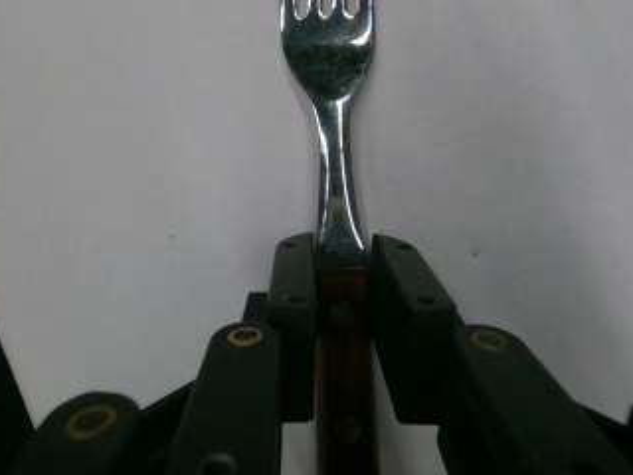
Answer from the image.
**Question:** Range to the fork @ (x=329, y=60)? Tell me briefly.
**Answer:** Looks like 92 millimetres.

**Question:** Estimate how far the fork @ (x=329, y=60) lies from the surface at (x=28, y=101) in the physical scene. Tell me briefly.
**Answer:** Close to 79 millimetres.

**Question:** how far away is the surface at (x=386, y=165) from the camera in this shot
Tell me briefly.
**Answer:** Maybe 109 millimetres.

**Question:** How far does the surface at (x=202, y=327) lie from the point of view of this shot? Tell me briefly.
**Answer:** Approximately 107 millimetres.

